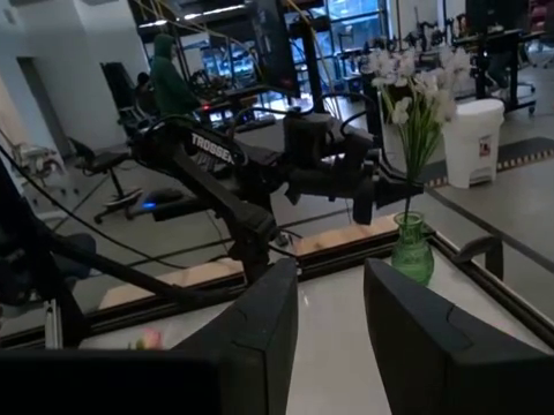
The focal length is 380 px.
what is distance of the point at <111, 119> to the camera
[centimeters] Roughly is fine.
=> roughly 555 centimeters
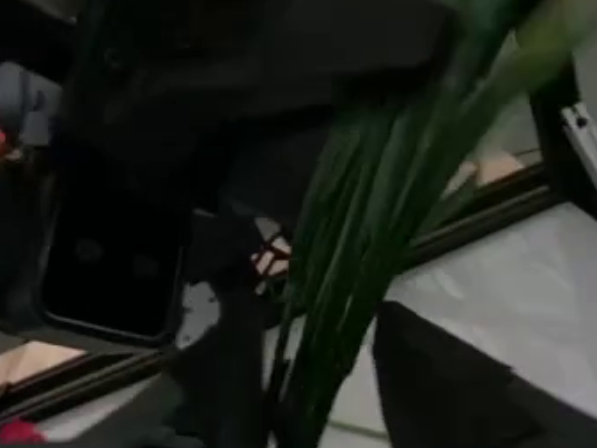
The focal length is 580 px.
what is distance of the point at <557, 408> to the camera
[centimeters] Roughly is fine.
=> roughly 7 centimeters
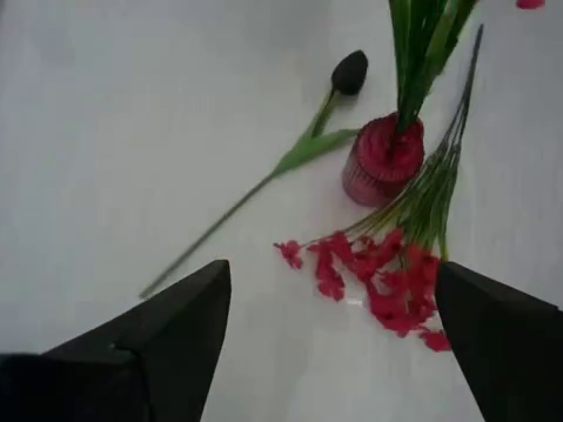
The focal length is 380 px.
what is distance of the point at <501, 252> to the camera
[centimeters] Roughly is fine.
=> roughly 37 centimeters
